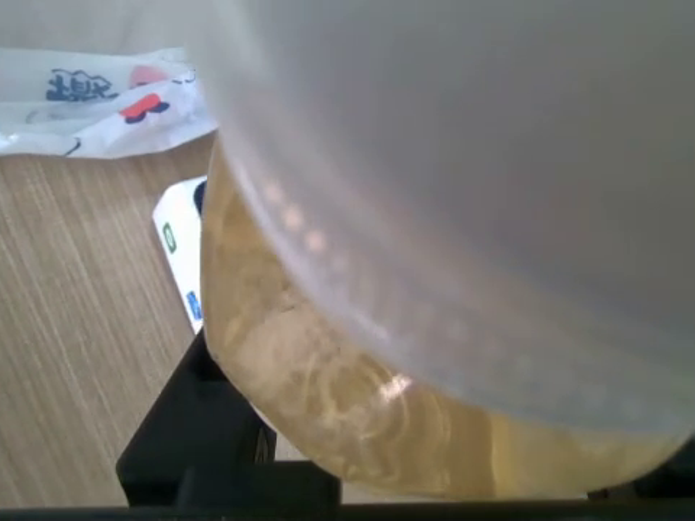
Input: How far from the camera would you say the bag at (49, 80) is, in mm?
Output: Approx. 304 mm
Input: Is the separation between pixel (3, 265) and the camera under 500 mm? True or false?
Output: True
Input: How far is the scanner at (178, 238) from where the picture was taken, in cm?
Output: Approx. 28.1 cm
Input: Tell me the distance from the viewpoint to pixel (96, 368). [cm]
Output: Approx. 28.3 cm
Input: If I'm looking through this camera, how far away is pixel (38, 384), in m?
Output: Approx. 0.269 m
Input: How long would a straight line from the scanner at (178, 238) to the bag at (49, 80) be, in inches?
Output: Approx. 5.3 in
